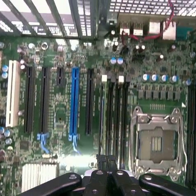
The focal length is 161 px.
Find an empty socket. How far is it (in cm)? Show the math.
Pixel: (158, 143)
Endpoints: (131, 142), (184, 144)
Span in the image = sqrt((184 - 131)**2 + (144 - 142)**2) = 53 px
True span ~ 7.5 cm
Distance = focal length * true span / span in the image = 161 * 7.5 / 53 = 22.8 cm
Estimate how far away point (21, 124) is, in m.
0.220
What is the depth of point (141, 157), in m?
0.222
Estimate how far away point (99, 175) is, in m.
0.097
